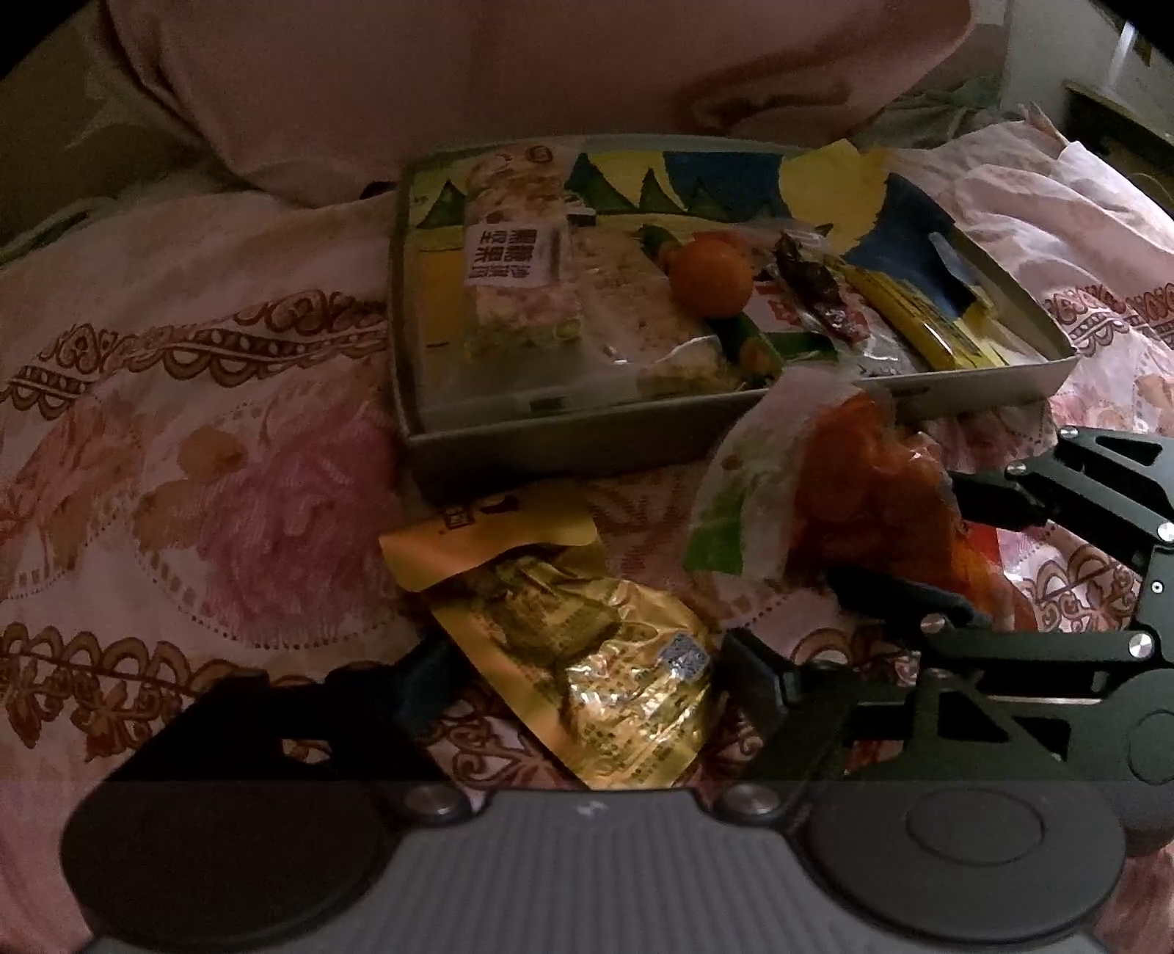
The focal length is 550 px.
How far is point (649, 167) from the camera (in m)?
0.324
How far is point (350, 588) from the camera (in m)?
0.153
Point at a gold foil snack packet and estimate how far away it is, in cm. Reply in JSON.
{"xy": [605, 664], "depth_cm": 14.0}
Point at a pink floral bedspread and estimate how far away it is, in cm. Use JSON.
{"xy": [202, 485], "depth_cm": 16.6}
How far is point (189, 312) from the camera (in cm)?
21.5
